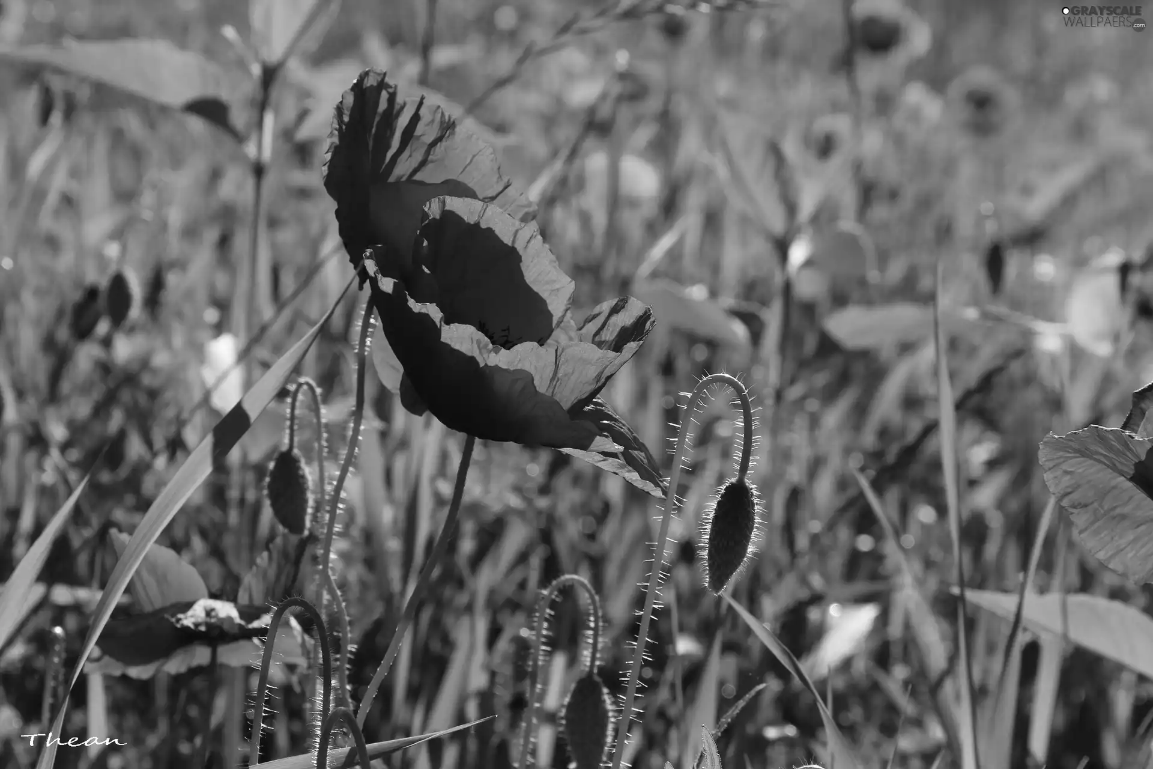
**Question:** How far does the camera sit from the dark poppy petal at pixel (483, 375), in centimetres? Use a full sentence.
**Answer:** The dark poppy petal at pixel (483, 375) is at a depth of 30.9 centimetres.

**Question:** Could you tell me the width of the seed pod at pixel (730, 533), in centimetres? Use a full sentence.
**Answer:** A grasp on the seed pod at pixel (730, 533) requires a jaw opening of about 0.8 centimetres.

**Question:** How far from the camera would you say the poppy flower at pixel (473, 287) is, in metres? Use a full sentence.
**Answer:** From where the picture was taken, the poppy flower at pixel (473, 287) is about 0.324 metres away.

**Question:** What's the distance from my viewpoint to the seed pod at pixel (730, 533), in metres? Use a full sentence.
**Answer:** From where the picture was taken, the seed pod at pixel (730, 533) is about 0.340 metres away.

